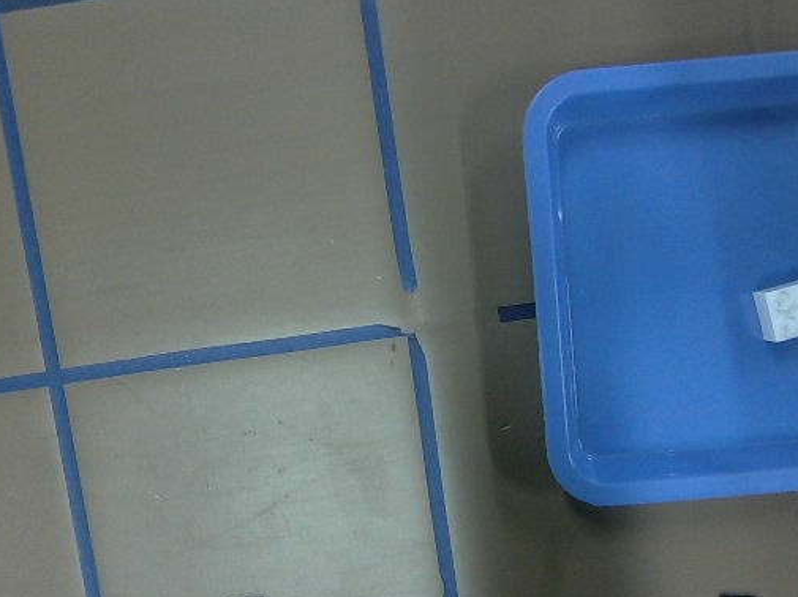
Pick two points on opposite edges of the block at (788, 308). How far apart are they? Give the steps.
True span ≈ 3.5 cm
Opposite edges: (782, 284), (796, 337)
Span in pixels = √((796 − 782)² + (337 − 284)²) = 55 px
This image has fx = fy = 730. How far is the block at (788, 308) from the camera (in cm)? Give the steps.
Depth = focal length × true span ÷ span in pixels = 730 × 3.5 ÷ 55 = 46.5 cm
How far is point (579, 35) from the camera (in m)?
0.463
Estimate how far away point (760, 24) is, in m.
0.461
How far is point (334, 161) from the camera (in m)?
0.471
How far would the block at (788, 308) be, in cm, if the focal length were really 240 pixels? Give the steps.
Depth = focal length × true span ÷ span in pixels = 240 × 3.5 ÷ 55 = 15.3 cm
